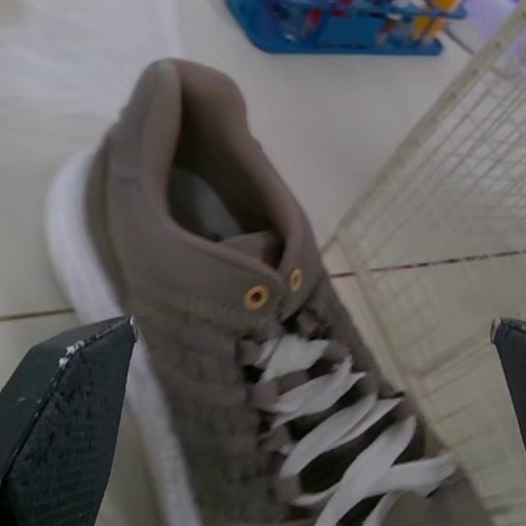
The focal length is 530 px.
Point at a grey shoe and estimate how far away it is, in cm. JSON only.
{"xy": [330, 509], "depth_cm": 16.7}
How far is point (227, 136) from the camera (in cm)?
19.7
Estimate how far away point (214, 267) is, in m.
0.162
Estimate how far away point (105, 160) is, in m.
0.195
